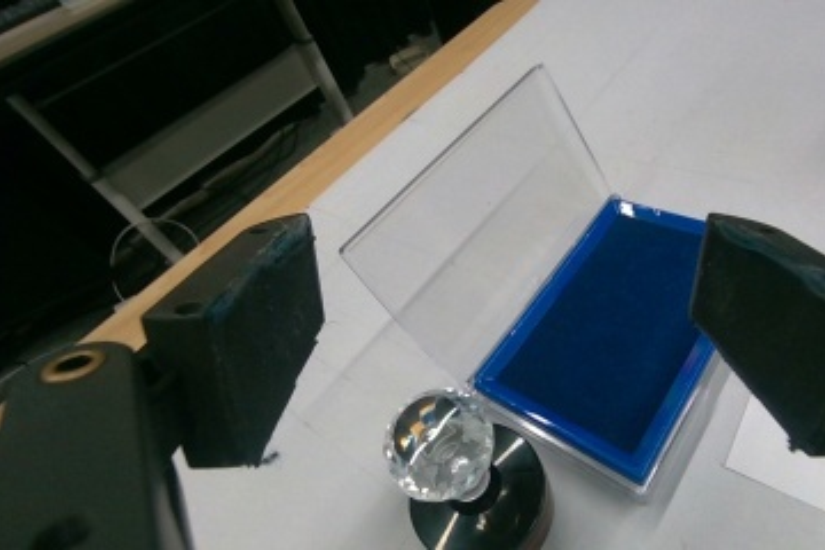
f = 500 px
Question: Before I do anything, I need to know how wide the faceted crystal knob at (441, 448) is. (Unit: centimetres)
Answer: ~3.3 centimetres

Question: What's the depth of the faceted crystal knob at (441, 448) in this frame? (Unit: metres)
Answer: ~0.146 metres

